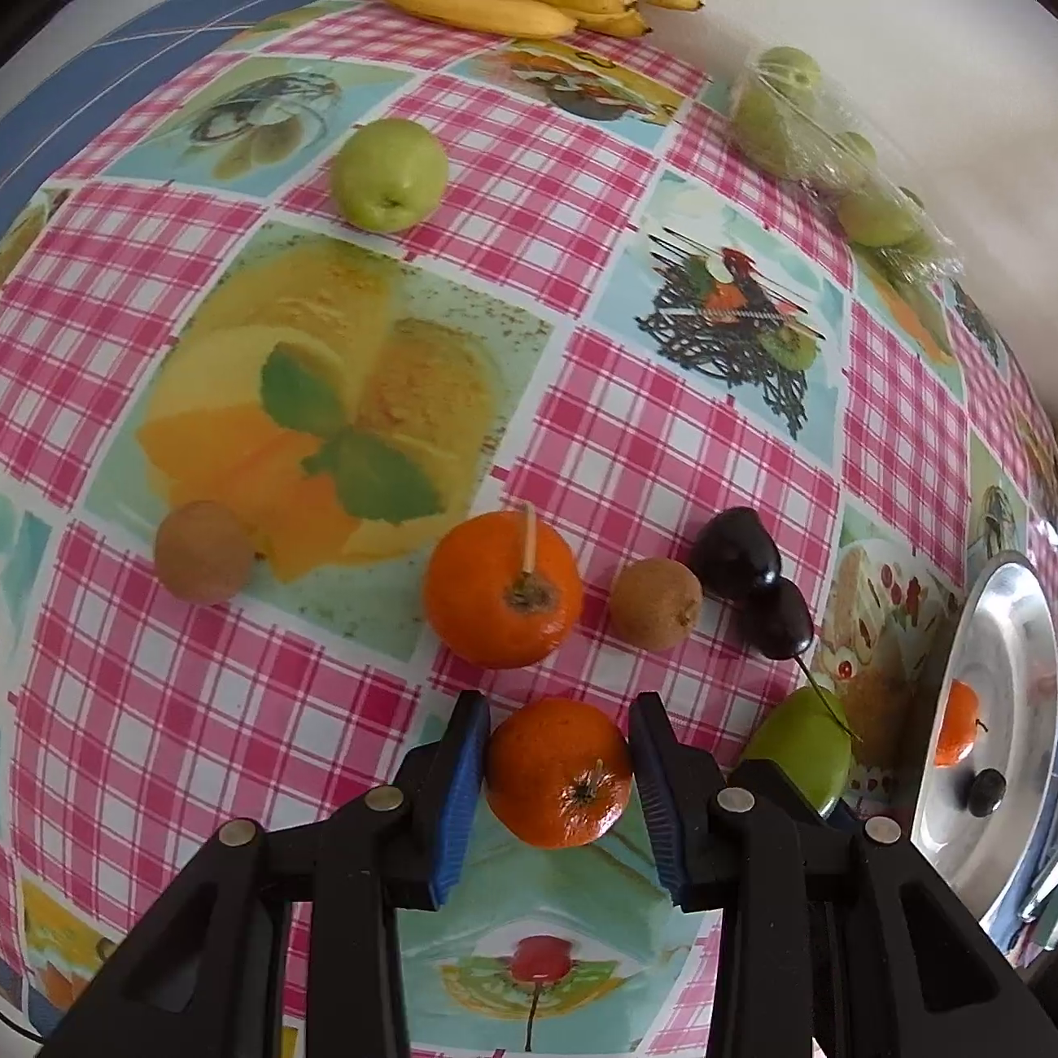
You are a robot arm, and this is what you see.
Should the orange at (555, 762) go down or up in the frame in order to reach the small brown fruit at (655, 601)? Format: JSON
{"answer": "up"}
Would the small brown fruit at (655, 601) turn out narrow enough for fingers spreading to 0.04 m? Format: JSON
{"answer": true}
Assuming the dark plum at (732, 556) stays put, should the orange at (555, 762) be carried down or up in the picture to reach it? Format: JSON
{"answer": "up"}
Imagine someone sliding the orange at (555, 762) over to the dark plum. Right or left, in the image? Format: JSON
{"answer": "right"}
